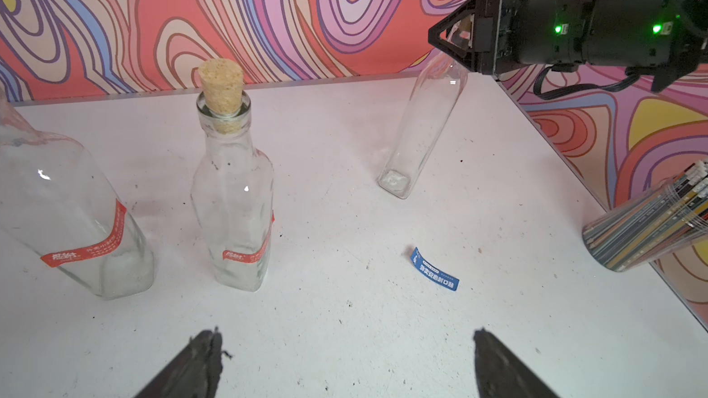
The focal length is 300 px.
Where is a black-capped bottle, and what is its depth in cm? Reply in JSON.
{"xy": [47, 201], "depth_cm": 19.8}
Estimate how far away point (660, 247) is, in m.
0.440
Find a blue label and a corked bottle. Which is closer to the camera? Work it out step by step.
Blue label: at (435, 276), depth ~ 43.0 cm
Corked bottle: at (232, 201), depth ~ 22.1 cm
Compare the depths: 22.1 < 43.0
Answer: corked bottle
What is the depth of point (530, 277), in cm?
46.2
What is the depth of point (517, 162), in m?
0.604
